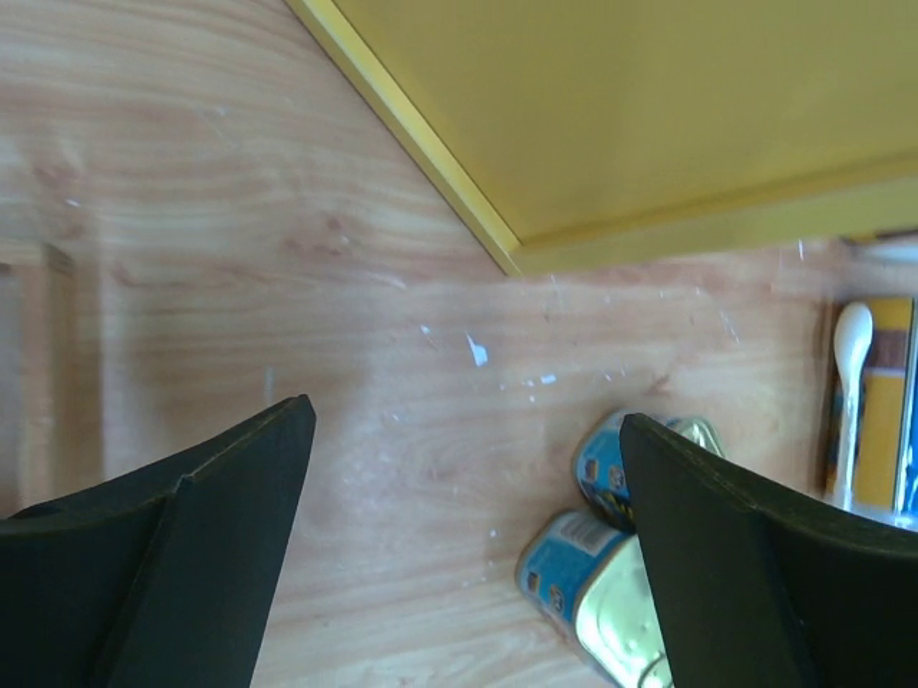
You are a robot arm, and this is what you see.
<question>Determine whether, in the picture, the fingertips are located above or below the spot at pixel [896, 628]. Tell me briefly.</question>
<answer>The fingertips appear above the spot at pixel [896, 628] in the picture.</answer>
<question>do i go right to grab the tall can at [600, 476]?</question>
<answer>Yes.</answer>
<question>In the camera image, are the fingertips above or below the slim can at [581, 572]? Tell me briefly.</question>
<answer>The fingertips appear above the slim can at [581, 572] in the camera image.</answer>
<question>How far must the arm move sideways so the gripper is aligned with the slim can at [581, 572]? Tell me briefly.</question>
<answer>Something like 2.0in right.</answer>
